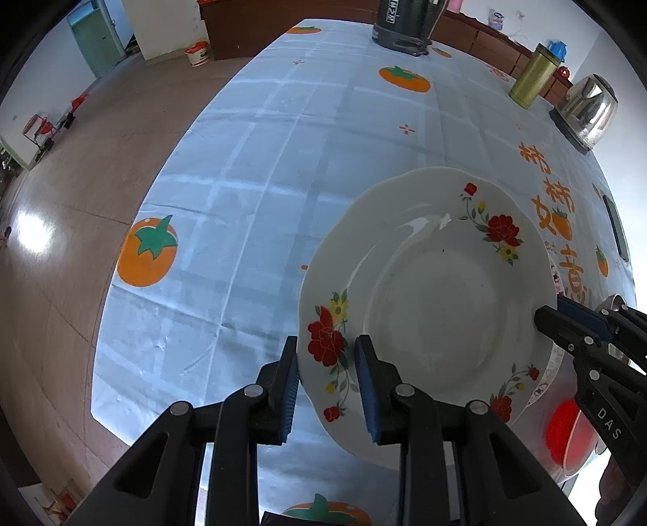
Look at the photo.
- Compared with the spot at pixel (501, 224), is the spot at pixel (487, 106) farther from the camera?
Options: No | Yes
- Yes
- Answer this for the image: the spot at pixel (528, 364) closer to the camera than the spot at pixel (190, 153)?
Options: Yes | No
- Yes
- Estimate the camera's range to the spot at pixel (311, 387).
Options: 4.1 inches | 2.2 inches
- 4.1 inches
